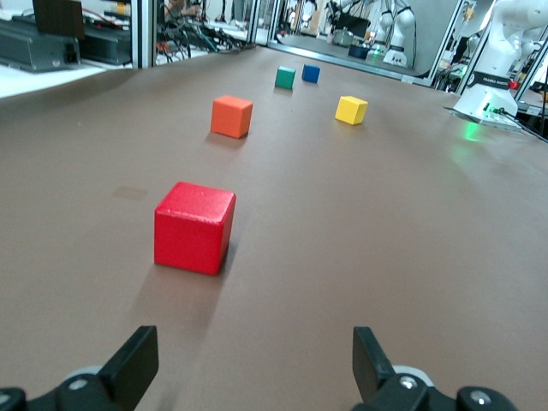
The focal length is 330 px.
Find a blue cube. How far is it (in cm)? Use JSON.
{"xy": [311, 72], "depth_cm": 113.6}
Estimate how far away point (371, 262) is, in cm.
30.8
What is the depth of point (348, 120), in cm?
74.2
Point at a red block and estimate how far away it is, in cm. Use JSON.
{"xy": [193, 216], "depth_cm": 23.0}
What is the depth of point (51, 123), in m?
0.43
